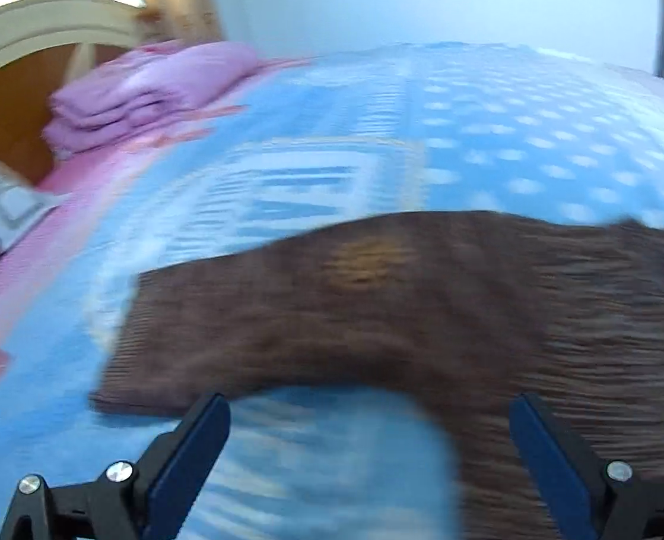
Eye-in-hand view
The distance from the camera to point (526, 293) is 20.2 centimeters.
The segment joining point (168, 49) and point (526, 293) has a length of 126.5 centimeters.
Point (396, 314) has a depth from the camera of 20.8 centimeters.
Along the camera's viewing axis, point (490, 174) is 31.9 centimeters out.
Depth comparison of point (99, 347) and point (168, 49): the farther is point (168, 49).
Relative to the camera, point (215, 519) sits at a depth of 13.6 centimeters.
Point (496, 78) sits 58.8 centimeters from the camera.
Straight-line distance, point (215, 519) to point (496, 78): 76.8 centimeters.
